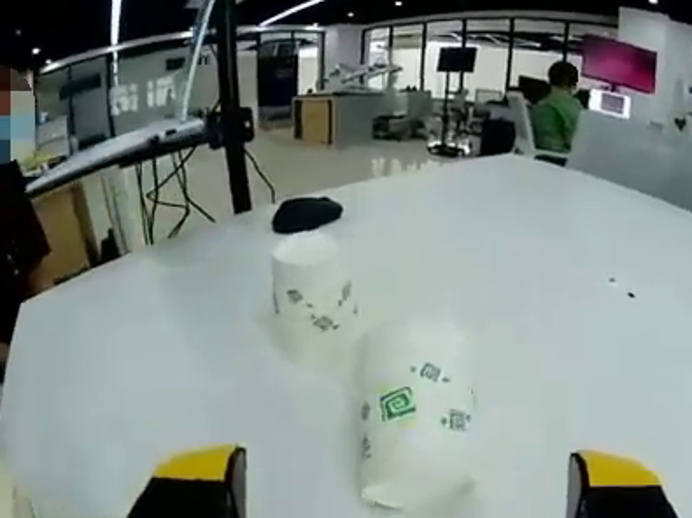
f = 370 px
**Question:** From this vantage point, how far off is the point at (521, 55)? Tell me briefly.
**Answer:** The depth is 440.6 centimeters.

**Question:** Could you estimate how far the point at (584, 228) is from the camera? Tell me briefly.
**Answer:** I'd say 48.6 centimeters.

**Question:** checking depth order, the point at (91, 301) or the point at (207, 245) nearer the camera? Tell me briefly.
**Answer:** The point at (91, 301) is closest.

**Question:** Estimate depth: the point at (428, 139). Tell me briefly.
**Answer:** That's 500.7 centimeters.

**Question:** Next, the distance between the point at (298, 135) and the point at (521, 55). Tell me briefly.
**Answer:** approx 352.4 centimeters

